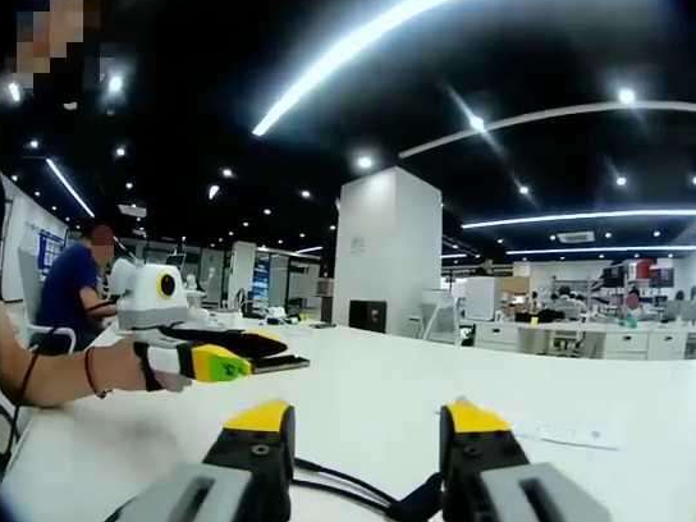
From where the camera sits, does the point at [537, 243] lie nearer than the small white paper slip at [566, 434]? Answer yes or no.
No
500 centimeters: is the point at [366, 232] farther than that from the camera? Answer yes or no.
No
